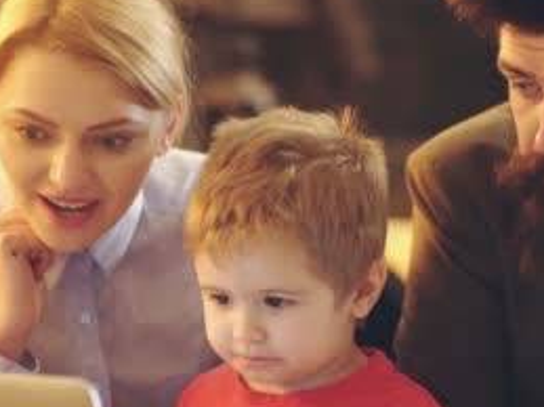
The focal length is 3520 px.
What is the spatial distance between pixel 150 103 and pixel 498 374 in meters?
0.52

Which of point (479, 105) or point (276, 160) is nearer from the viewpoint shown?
point (276, 160)

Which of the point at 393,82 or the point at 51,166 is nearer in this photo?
the point at 51,166

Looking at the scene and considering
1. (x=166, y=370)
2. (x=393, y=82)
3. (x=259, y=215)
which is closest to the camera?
(x=259, y=215)

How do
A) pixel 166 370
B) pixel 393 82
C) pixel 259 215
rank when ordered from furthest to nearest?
pixel 393 82, pixel 166 370, pixel 259 215

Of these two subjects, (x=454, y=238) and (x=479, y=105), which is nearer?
(x=454, y=238)

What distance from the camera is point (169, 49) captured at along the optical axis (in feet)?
13.5

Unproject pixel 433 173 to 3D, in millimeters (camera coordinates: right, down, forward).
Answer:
(191, -36, 4148)

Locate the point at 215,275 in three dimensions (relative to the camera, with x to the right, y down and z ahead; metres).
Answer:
(-0.06, 0.07, 3.57)

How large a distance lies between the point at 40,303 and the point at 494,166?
0.55 meters

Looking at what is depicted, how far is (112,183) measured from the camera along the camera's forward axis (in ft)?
13.1

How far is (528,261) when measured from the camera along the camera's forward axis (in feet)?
13.2

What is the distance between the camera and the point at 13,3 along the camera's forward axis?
4153 mm

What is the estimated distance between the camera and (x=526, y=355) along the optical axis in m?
4.08

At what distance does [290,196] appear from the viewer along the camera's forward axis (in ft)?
11.7

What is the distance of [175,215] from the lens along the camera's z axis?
438 cm

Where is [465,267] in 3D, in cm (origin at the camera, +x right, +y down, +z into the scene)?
(23, 7, 410)

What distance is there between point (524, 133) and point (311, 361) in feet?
1.39

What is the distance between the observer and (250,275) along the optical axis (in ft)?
11.6

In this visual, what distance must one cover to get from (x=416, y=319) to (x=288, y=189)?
573 mm

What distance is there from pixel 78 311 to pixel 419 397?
0.71 m

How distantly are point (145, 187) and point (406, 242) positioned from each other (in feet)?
9.36

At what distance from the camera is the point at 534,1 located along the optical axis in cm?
383
